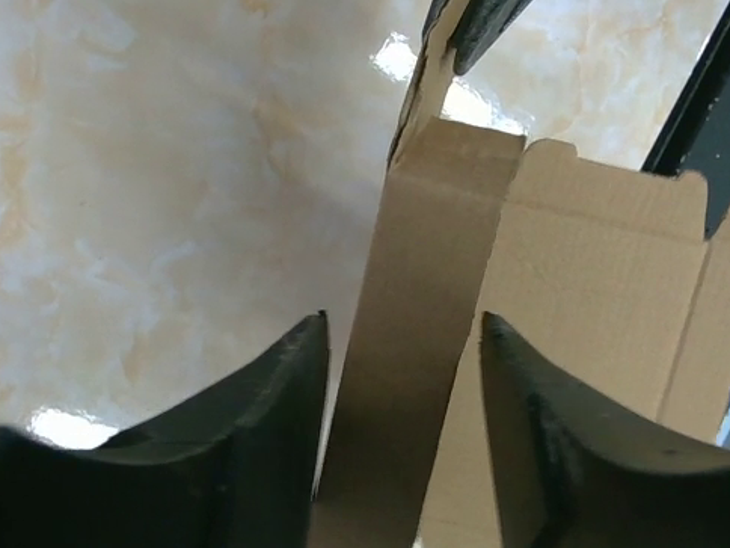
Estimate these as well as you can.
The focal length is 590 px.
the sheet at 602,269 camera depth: 19.8 centimetres
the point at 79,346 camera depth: 24.3 centimetres
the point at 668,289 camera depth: 19.6 centimetres
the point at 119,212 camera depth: 23.8 centimetres
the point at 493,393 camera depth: 11.8 centimetres
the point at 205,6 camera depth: 23.3 centimetres
